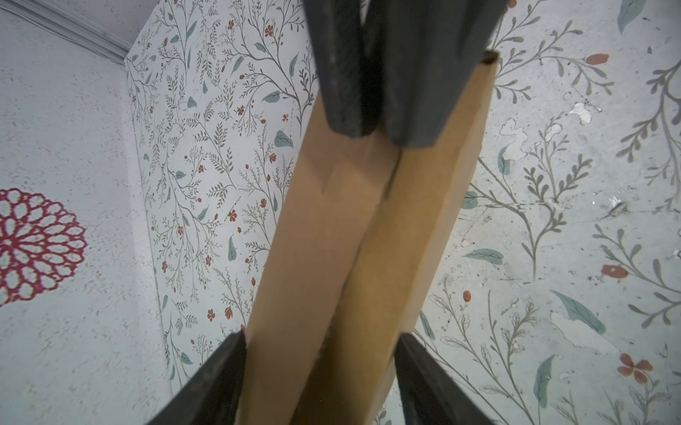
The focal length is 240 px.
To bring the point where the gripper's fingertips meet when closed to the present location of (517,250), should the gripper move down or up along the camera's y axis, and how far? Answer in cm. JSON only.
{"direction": "up", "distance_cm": 2.2}

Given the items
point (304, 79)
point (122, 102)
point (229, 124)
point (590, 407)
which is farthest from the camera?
point (122, 102)

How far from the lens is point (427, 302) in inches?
8.06

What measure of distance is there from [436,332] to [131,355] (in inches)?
18.69

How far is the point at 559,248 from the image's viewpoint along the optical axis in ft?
0.543

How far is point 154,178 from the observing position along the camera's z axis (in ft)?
1.490

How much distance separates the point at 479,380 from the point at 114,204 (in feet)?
2.027

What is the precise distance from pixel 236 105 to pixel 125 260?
349 millimetres

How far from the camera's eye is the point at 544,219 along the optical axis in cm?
17.0

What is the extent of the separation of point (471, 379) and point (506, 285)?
0.075 meters

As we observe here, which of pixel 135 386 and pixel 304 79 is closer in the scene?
pixel 304 79

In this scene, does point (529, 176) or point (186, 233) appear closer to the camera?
point (529, 176)

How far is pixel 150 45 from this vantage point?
1.609 feet

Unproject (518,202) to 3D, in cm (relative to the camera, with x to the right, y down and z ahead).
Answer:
(14.6, -0.5, 17.8)

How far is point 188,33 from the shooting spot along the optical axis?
42.0 centimetres

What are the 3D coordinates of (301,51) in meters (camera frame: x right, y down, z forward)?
(-0.027, -0.180, 0.289)

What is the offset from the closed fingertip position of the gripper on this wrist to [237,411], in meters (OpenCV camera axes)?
(-0.031, 0.018, -0.009)

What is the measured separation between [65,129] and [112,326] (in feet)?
1.185

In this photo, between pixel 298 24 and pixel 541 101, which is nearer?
pixel 541 101

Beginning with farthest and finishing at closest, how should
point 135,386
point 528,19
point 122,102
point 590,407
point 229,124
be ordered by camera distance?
point 122,102 > point 135,386 > point 229,124 > point 528,19 > point 590,407

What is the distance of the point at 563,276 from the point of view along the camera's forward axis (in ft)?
0.538

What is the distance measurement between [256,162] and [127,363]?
0.379 m

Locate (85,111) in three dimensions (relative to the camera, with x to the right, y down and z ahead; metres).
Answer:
(-0.494, -0.193, 0.494)

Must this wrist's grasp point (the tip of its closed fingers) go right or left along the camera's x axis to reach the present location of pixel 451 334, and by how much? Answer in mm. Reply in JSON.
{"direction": "right", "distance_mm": 105}

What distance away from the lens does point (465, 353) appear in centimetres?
19.0

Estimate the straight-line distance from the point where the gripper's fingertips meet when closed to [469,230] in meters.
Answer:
0.157

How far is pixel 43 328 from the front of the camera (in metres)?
0.333
